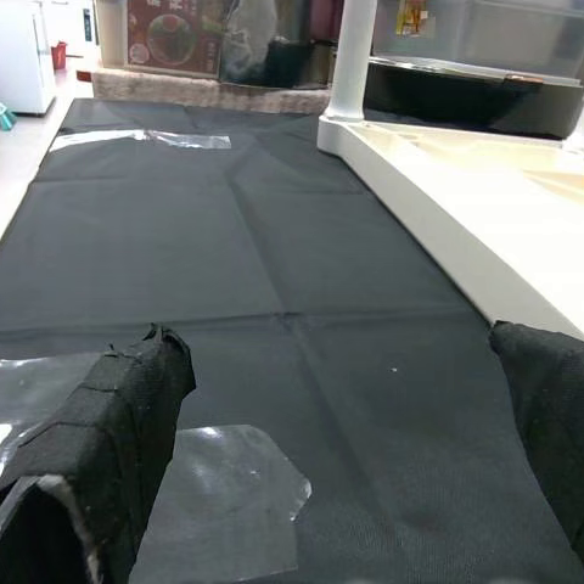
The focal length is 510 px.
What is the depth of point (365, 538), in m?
0.149
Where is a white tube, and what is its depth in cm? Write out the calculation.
Pixel: (346, 108)
Endpoints: (337, 58), (368, 62)
Span in pixels = sqrt((368 - 337)^2 + (62 - 58)^2) = 31 px
Actual span ≈ 3.6 cm
Depth = focal length * actual span / span in pixels = 510 * 3.6 / 31 = 59.2 cm
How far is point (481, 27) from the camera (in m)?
0.754
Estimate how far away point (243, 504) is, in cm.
15.4
